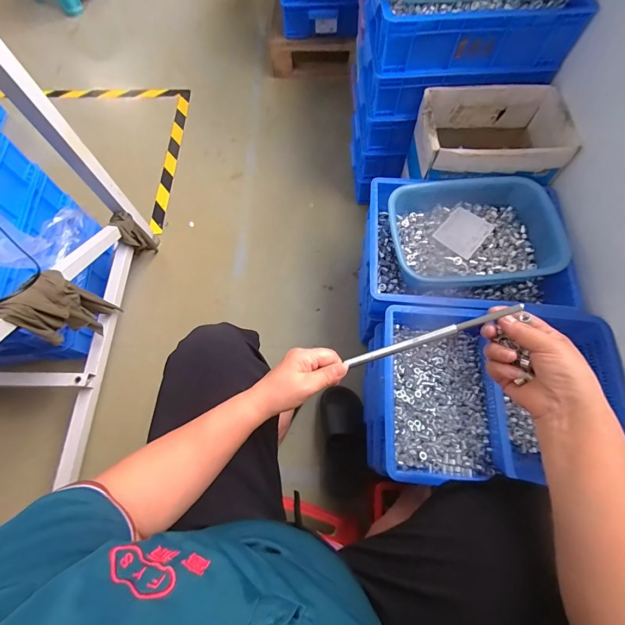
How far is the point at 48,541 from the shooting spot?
0.23 m

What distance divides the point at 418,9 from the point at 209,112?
857mm

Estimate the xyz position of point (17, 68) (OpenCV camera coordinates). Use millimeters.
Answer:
(-523, -432, 571)

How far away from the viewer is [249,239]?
104.0 cm

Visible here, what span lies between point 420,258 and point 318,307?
1.181 feet

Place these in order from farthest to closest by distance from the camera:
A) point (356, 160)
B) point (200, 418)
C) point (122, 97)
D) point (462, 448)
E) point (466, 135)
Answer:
point (122, 97), point (356, 160), point (466, 135), point (462, 448), point (200, 418)

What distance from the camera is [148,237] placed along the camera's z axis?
3.144 feet

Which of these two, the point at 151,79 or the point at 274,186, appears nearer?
the point at 274,186

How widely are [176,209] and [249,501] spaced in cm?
97.7

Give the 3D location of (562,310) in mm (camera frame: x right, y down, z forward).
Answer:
(501, -4, 646)

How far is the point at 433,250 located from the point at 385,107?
0.39 metres

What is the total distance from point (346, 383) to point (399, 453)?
0.28 meters

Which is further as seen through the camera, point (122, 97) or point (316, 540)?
point (122, 97)

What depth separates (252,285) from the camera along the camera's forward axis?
100.8 centimetres

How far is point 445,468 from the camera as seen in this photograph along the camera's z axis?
57.1 centimetres

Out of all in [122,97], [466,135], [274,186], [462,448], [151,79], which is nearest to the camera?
[462,448]

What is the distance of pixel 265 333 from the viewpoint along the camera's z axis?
0.95 meters

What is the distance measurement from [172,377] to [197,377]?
0.04 metres

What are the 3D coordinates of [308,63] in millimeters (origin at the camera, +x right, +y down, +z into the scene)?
(-17, -1036, 1345)

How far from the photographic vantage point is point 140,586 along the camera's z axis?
0.20 m

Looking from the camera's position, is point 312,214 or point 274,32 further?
point 274,32

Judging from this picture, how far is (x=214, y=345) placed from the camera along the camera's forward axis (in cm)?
45.2

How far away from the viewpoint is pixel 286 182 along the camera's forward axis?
3.792 feet
